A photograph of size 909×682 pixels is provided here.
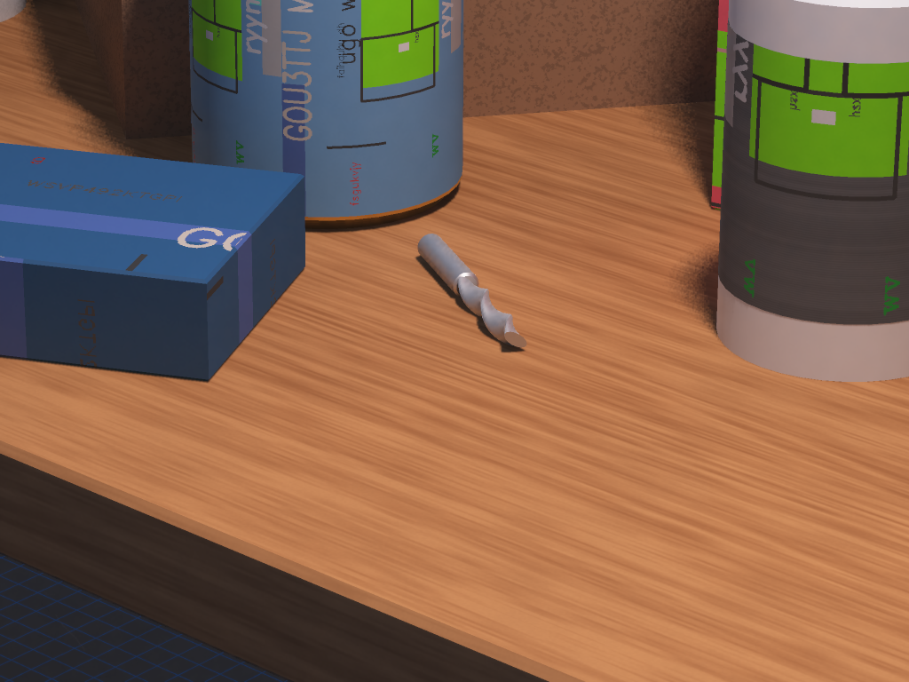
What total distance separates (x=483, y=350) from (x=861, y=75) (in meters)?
0.12

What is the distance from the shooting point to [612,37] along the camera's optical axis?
40.25 inches

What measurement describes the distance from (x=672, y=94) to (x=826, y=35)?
218 millimetres

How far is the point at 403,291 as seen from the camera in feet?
2.95

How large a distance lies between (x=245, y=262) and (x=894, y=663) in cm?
22.0

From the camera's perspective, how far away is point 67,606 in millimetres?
2128

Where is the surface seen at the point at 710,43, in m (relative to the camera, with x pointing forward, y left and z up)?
(1.030, -0.075, 0.087)

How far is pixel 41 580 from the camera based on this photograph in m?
2.16

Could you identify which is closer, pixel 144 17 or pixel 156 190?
pixel 156 190

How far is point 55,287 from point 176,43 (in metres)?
0.17

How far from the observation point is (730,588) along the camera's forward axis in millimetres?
749

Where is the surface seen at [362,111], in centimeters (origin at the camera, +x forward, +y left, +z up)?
(92.4, 2.4, 6.0)

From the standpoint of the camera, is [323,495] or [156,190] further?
[156,190]

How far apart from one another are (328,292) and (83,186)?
6.8 cm

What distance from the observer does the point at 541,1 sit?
3.325ft

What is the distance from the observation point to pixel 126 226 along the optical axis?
86.8 cm

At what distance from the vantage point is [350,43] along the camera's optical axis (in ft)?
3.00

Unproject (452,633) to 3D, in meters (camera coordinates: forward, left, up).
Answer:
(0.731, 0.000, -0.061)

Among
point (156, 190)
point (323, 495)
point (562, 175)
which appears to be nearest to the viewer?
point (323, 495)

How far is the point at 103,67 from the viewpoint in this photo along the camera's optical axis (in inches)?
41.35

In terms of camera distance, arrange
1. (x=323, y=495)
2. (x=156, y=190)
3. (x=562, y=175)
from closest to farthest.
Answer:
(x=323, y=495) < (x=156, y=190) < (x=562, y=175)

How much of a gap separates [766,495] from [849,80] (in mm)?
102
